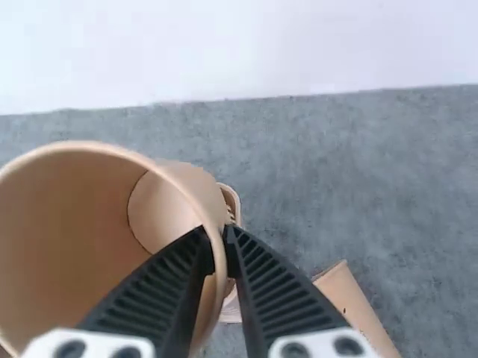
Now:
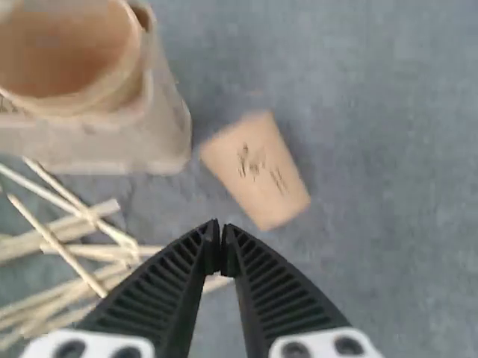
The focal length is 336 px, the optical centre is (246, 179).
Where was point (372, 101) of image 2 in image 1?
[444, 226]
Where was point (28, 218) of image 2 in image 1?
out of view
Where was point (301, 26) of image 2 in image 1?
[355, 156]
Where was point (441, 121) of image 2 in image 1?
out of view
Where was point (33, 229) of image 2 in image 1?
out of view
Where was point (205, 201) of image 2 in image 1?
hidden
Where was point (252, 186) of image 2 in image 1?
hidden
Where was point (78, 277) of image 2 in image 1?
out of view
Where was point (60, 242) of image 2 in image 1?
out of view
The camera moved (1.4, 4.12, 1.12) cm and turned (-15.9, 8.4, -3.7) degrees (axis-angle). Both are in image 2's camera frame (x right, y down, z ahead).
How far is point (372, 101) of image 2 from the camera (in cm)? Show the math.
In image 1: (444, 226)
Lens distortion: small
Corrected for the turn = (444, 226) rotated by (15.9, -8.4, 3.7) degrees = (381, 142)
Parallax in y = 142 - 101 = 41 px
Pixels from centre = 142 - 179 = -37 px
Depth = (focal length * move down - pixels from centre * move ahead) / parallax = (336 * 4.12 - (-37) * 1.12) / 41 = (1384.32 - (-41.44)) / 41 = 1425.76 / 41 = 34.8 cm
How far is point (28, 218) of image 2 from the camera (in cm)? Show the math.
In image 1: out of view, so can't triangulate
Estimated depth ≈ 32.1 cm
